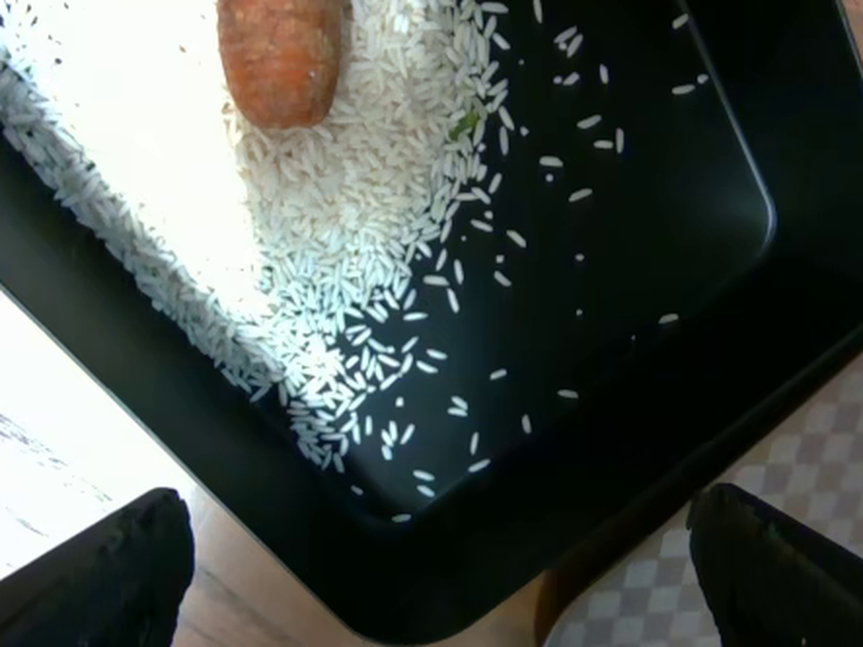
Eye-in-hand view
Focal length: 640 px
Reaching the carrot located at <279, 30> means the fingers travel 3.2cm left, 6.4cm up and 7.1cm forward.
Reaching the shallow black rectangular tray located at <772, 227> means the fingers travel 11.0cm right, 0.2cm up and 12.6cm forward.
